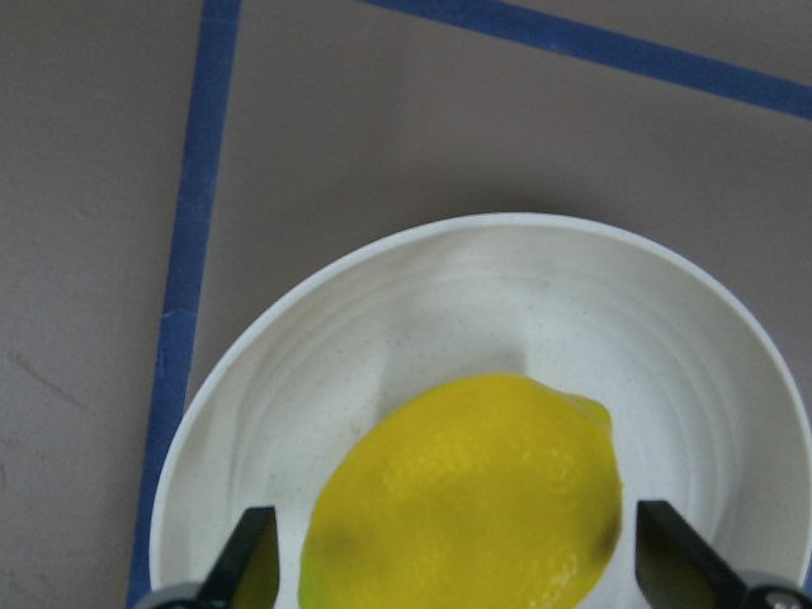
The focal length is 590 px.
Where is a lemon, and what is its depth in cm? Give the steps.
Position in the image: (477, 500)
Opposite edges: (322, 491), (619, 491)
Span in pixels = 619 - 322 = 297 px
True span ≈ 8.3 cm
Depth = focal length × true span / span in pixels = 590 × 8.3 / 297 = 16.5 cm
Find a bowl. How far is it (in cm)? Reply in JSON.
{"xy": [585, 307], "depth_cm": 18.2}
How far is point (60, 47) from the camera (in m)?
0.159
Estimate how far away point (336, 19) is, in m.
0.166
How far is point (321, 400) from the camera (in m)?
0.180
